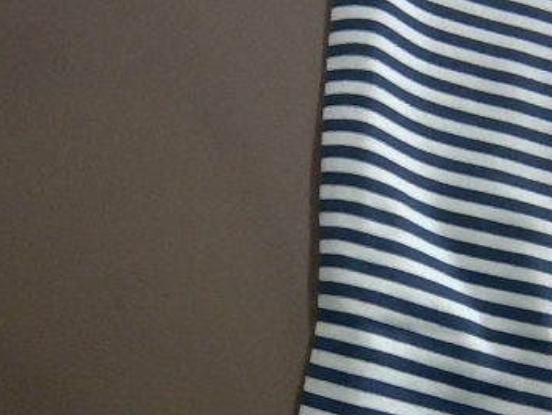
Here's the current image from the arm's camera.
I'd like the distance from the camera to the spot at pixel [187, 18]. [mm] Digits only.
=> 185
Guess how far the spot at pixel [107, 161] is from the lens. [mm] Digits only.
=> 177
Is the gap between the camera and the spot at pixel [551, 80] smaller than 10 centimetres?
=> Nope
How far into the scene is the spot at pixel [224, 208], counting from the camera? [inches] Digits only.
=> 7.0
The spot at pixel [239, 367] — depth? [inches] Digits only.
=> 6.7
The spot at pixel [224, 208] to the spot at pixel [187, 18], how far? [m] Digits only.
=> 0.049
